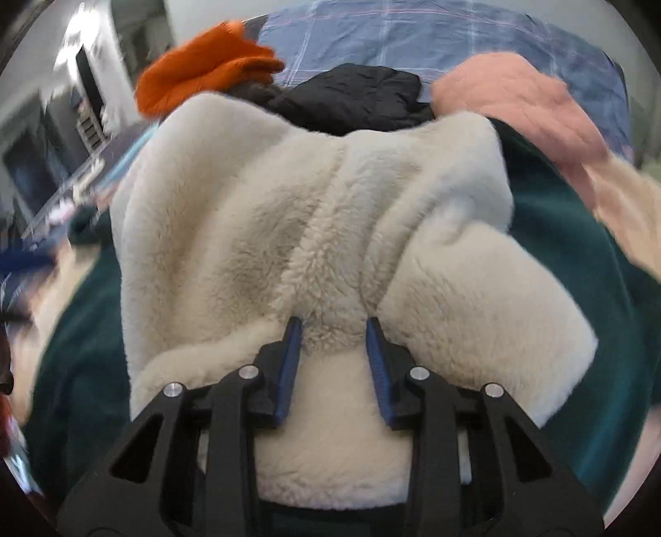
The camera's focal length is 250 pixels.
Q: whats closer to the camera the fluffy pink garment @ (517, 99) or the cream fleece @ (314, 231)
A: The cream fleece
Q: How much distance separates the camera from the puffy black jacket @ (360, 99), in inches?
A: Approx. 10.9 inches
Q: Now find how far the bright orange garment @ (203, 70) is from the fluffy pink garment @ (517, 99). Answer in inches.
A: Approx. 17.6 inches
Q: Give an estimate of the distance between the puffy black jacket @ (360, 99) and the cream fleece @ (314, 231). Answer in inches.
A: Approx. 10.2 inches
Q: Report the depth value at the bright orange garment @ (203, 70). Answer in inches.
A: Approx. 11.1 inches
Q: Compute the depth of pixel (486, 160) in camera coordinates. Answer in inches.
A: Approx. 4.4 inches
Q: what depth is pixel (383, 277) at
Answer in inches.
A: Approx. 4.5 inches
